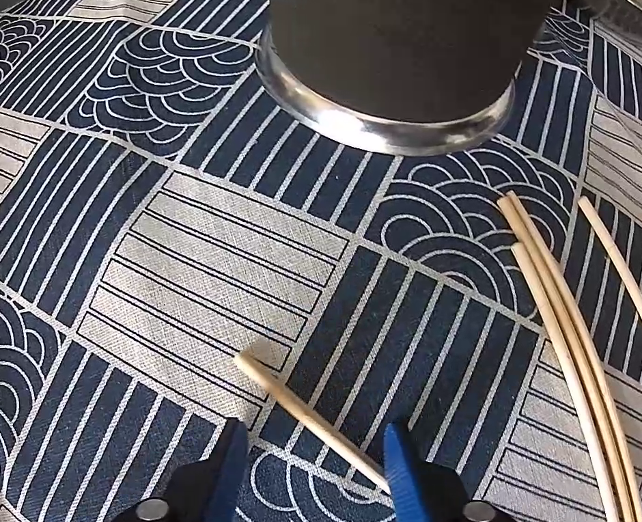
<question>Tell me how far into the scene point x=630, y=133 sits, measured from the camera.</question>
<answer>17.5 cm</answer>
<question>Tell me how far into the scene point x=46, y=352 sits, measured from the camera.</question>
<answer>12.9 cm</answer>
<question>Tell me how far into the scene point x=38, y=154 sits, measured from the camera.</question>
<answer>16.0 cm</answer>
